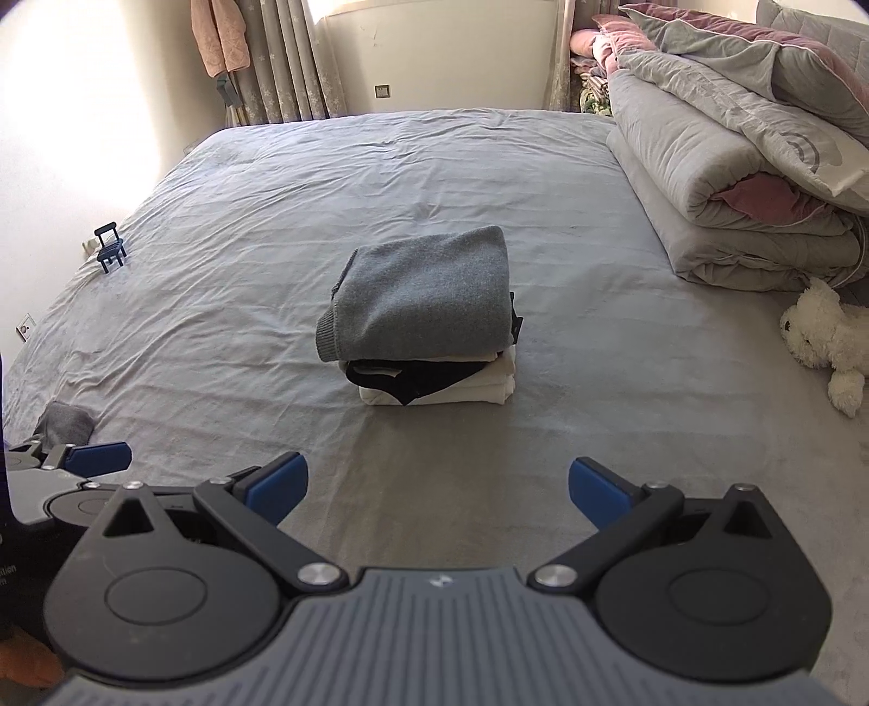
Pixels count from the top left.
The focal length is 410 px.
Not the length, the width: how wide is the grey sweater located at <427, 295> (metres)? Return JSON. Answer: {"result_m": 0.183}
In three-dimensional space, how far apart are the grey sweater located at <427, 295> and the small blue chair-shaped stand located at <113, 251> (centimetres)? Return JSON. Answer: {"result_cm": 93.7}
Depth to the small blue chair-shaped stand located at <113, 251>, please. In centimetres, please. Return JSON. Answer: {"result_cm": 76.5}
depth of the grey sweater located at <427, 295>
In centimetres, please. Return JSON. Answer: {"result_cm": 39.0}
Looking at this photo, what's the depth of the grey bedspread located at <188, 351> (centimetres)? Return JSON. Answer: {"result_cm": 55.4}
